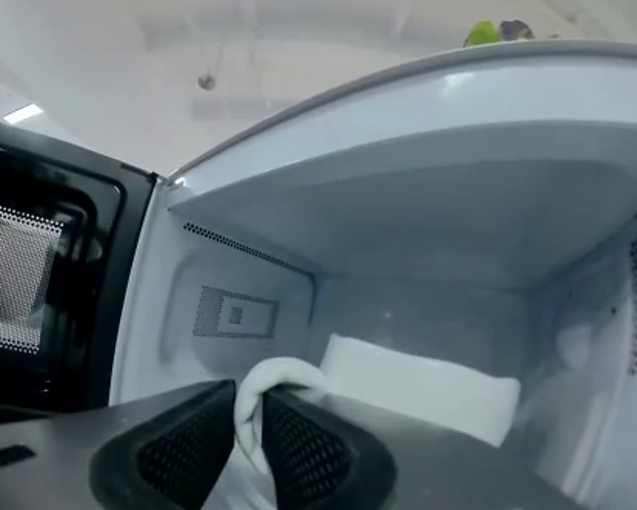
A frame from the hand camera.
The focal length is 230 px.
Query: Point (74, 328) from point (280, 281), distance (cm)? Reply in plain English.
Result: Measured in 3D, the distance from point (74, 328) to point (280, 281) is 23.5 cm.
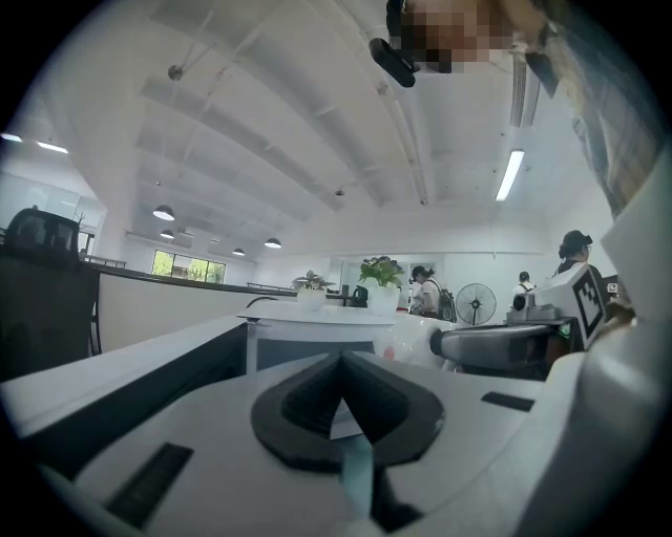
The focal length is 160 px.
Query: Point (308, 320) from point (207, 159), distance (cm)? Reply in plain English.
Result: Measured in 3D, the distance from point (308, 320) to point (207, 159) is 438.7 cm.
